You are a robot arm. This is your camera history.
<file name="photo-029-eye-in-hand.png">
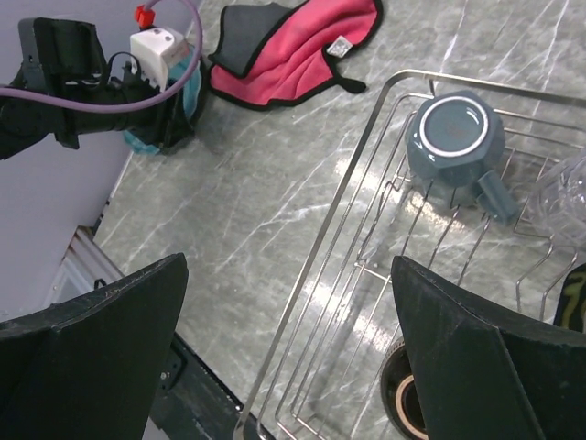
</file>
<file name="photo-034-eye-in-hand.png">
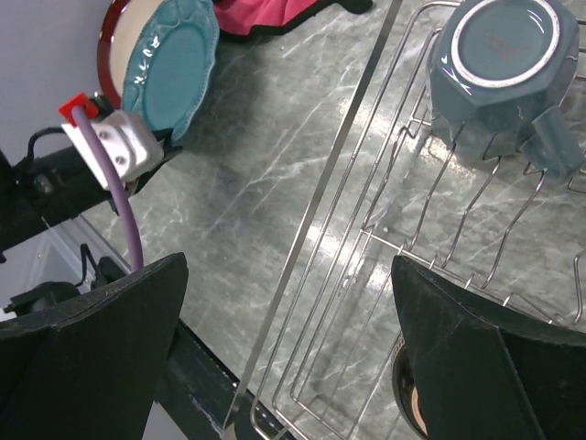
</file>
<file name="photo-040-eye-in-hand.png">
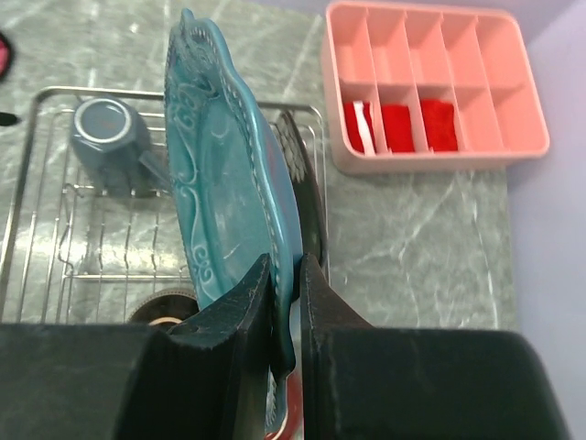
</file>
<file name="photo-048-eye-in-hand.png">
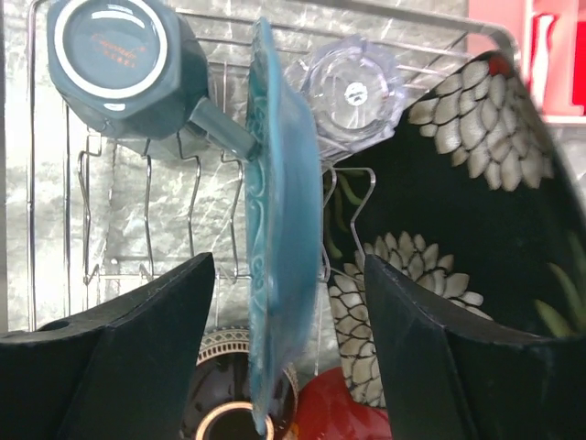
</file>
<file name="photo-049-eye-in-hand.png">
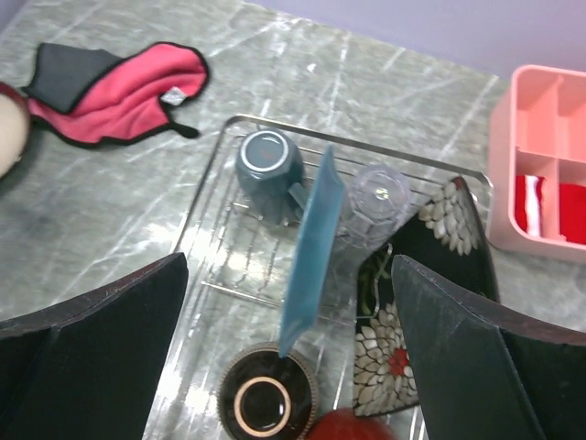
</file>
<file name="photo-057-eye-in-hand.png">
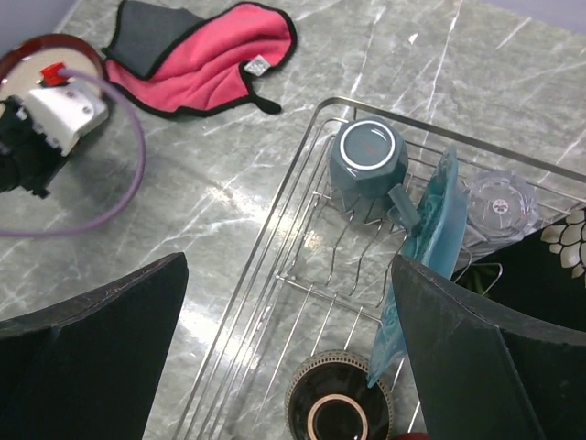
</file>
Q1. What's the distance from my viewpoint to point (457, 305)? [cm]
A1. 9.1

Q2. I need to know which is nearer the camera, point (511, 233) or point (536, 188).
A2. point (511, 233)

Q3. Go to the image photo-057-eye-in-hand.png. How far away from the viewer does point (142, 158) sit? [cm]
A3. 49.8

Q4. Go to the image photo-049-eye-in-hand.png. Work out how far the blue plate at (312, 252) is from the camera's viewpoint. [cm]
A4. 27.3

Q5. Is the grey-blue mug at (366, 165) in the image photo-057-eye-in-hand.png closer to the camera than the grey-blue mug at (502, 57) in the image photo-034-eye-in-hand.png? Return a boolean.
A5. false

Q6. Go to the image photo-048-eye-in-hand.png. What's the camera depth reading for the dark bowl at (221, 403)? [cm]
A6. 24.7

